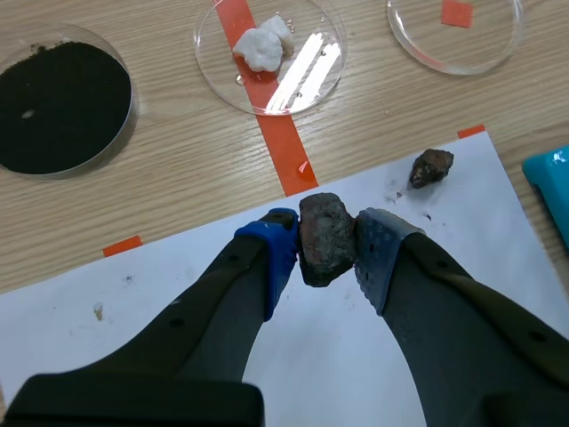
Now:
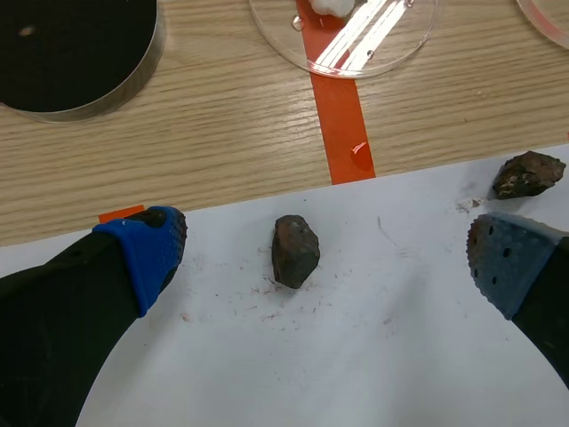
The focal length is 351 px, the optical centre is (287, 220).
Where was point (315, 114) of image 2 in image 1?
[264, 145]
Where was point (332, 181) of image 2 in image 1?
[286, 194]
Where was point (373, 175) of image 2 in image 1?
[317, 185]
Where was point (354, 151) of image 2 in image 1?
[300, 169]
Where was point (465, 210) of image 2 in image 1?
[392, 201]
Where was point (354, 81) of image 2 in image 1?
[290, 116]
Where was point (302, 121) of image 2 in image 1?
[255, 152]
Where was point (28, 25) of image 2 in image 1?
[29, 109]
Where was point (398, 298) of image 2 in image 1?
[352, 276]
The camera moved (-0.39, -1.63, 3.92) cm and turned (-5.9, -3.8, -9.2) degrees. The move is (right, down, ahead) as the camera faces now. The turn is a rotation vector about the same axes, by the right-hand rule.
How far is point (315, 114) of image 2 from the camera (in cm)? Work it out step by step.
In image 1: (264, 145)
Lens distortion: small
Corrected for the turn = (264, 145) rotated by (5.9, 3.8, 9.2) degrees = (302, 106)
Shift in x = 302 - 315 = -13 px
Pixels from centre = 302 - 287 = 15 px
Depth = (focal length * move right - pixels from centre * move ahead) / shift = (351 * (-0.39) - 15 * 3.92) / (-13) = (-136.89 - 58.8) / (-13) = -195.69 / (-13) = 15.1 cm
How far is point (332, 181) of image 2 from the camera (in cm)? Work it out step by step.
In image 1: (286, 194)
Lens distortion: small
Corrected for the turn = (286, 194) rotated by (5.9, 3.8, 9.2) degrees = (317, 159)
Shift in y = 159 - 181 = -22 px
Pixels from centre = 159 - 220 = -61 px
Depth = (focal length * move down - pixels from centre * move ahead) / shift = (351 * (-1.63) - (-61) * 3.92) / (-22) = (-572.13 - (-239.12)) / (-22) = -333.01 / (-22) = 15.1 cm
